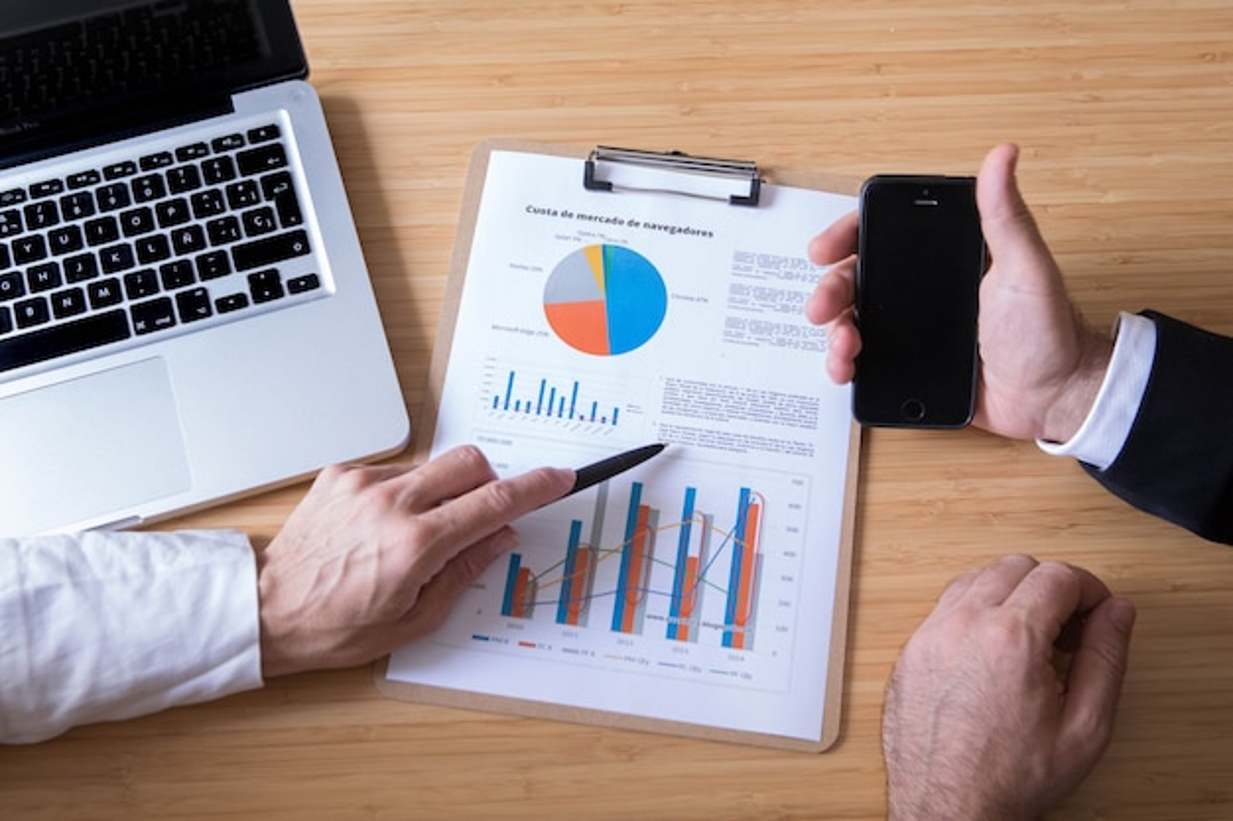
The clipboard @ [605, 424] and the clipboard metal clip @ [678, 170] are 14.3 cm apart.
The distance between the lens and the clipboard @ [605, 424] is 90.9 cm.
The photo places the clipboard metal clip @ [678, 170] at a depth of 94.4 cm.
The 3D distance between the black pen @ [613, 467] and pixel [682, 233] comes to 13.5 cm.
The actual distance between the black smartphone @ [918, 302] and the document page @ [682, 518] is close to 16.3 cm.
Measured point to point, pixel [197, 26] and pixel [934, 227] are 38.9 cm apart.
